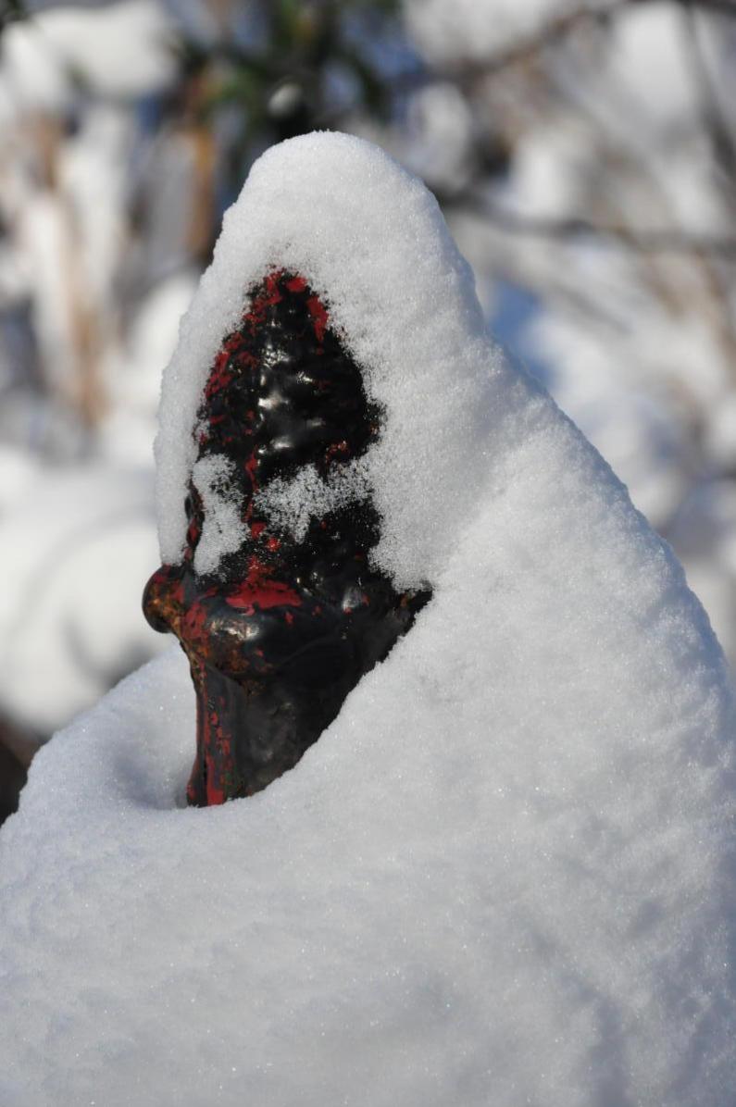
Operator: Estimate the real-world distance between the snow-covered fence post at column 272, row 571 and the point at column 436, row 865. Measure in m. Leave out the unit.
Robot: 0.080
Operator: Can you measure the point at column 559, row 500 to the point at column 370, row 349 (m)? Leave out the unit.
Robot: 0.055
Operator: The snow-covered fence post: less than 0.6 meters from camera? True or false?
Robot: true
Operator: Give me the depth of the point at column 436, row 865. Measure in m. Leave out the unit.
Robot: 0.342
Operator: what is distance of the point at column 559, row 500 to the camera
Measure in m. Leave out the unit.
Robot: 0.365
